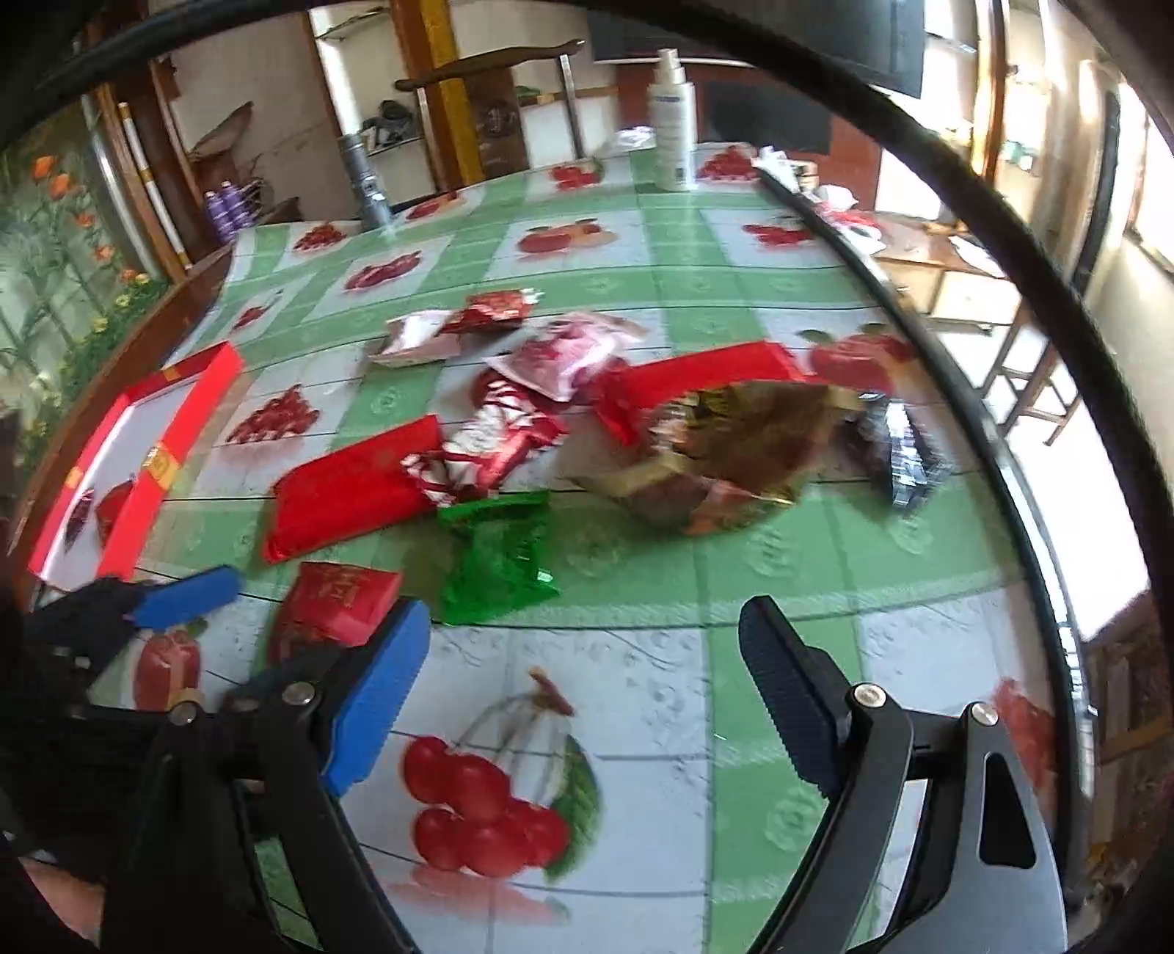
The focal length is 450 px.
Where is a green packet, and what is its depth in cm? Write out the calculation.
Position in the image: (499, 557)
Edge pixels: (489, 498), (500, 617)
Size in pixels = √((500 − 489)² + (617 − 498)²) = 120 px
Physical size ≈ 4.5 cm
Depth = focal length × physical size ÷ size in pixels = 450 × 4.5 ÷ 120 = 16.9 cm
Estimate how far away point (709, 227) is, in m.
0.34
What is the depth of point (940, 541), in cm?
14.7
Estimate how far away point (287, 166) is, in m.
1.12
